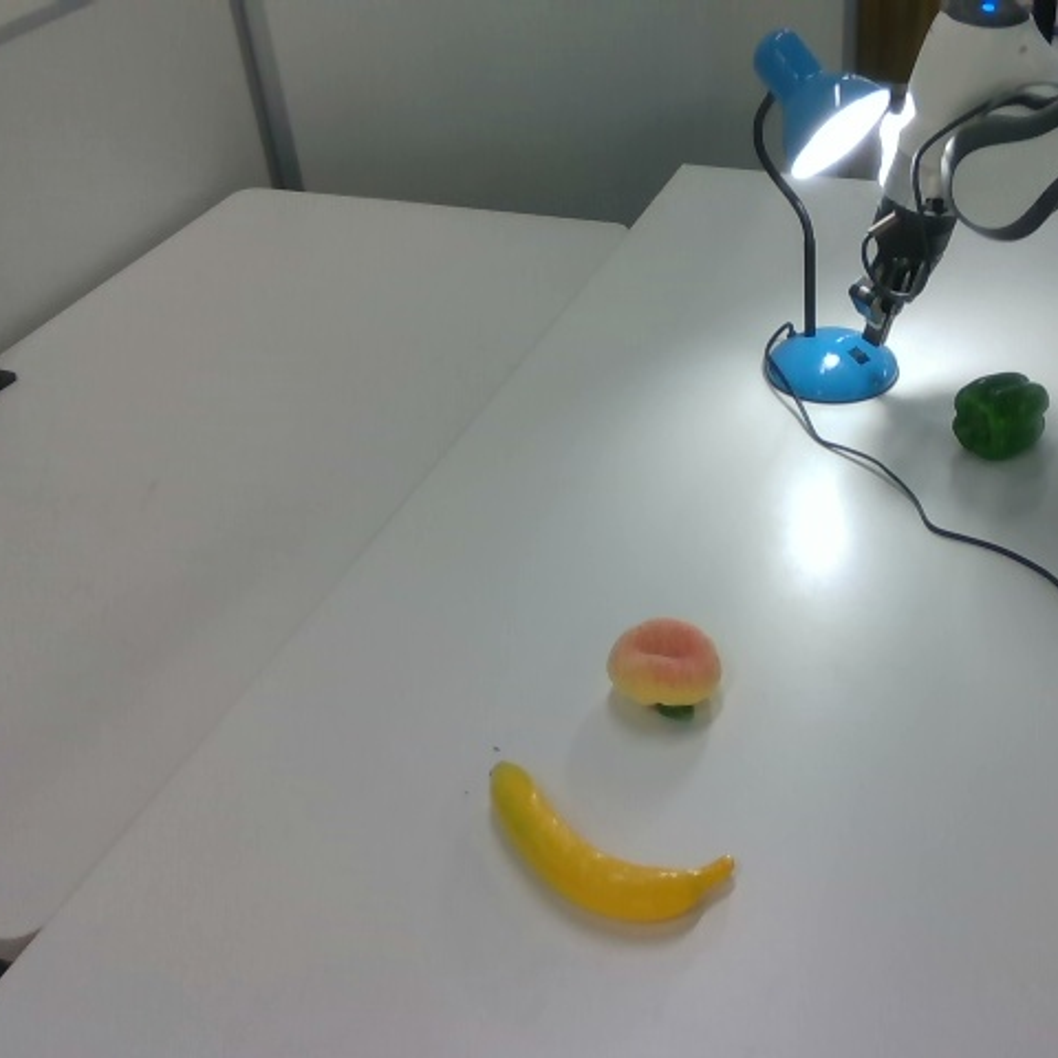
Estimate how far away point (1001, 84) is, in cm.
111.6
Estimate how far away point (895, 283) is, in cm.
129.4
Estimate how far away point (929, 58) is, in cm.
112.3
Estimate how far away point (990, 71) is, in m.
1.105
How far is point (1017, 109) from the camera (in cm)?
107.0
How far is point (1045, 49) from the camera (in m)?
1.105
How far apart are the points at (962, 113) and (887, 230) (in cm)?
14.2
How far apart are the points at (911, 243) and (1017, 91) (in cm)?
17.4
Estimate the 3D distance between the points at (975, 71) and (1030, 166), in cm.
12.3
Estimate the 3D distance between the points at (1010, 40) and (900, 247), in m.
0.216
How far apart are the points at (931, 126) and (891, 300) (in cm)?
20.0
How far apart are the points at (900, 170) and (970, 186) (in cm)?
14.4
